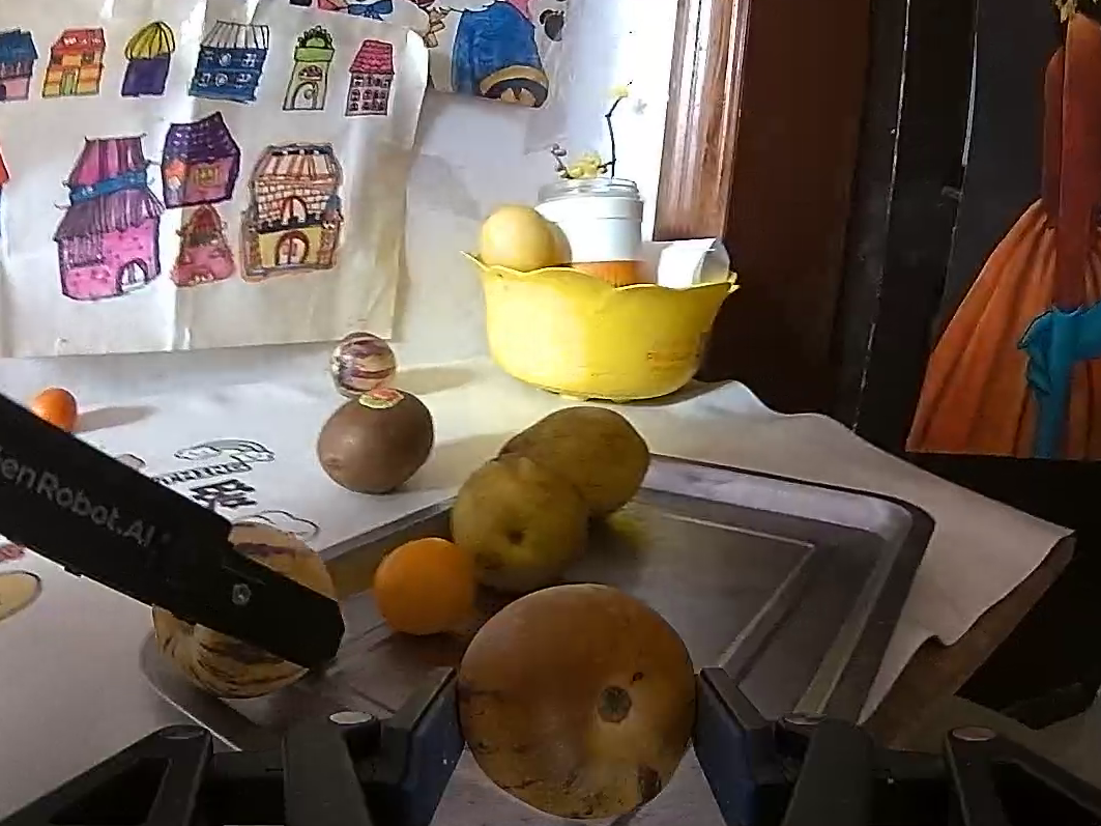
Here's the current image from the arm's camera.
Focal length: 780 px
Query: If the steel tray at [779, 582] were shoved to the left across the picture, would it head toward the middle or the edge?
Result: the middle
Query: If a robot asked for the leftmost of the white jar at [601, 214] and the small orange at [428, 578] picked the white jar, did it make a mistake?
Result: yes
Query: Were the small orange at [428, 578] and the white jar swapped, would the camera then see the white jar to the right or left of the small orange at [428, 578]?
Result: left
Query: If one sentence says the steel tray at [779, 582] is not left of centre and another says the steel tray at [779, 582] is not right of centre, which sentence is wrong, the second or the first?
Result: the second
